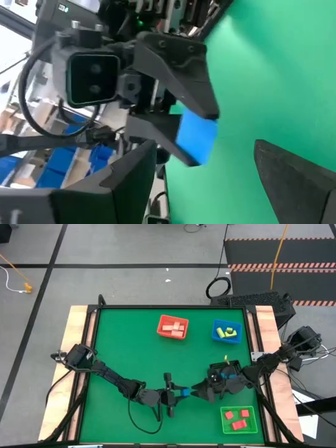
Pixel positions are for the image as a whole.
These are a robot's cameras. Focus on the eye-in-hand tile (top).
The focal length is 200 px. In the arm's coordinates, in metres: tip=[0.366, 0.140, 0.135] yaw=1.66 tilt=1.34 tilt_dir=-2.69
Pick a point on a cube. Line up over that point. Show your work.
Cube: pixel (195, 138)
Spot straight below the gripper: (334, 200)
Error right in the image: about -0.009 m
Error up in the image: about 0.013 m
Image right, in the arm's axes = (cos(yaw), sin(yaw)) = (cos(1.66), sin(1.66)) = (-0.089, 0.996)
Image up, in the arm's axes = (-sin(yaw), cos(yaw)) = (-0.996, -0.089)
Move = error right * image right + error up * image up = -0.009 * (-0.089, 0.996) + 0.013 * (-0.996, -0.089) = (-0.012, -0.010) m
Goal = tip + move = (0.366, 0.140) + (-0.012, -0.010) = (0.354, 0.130) m
Length of the move = sqrt((-0.012)^2 + (-0.010)^2) = 0.016 m
Lined up before the move (within 0.02 m)? 0.016 < 0.02, so yes
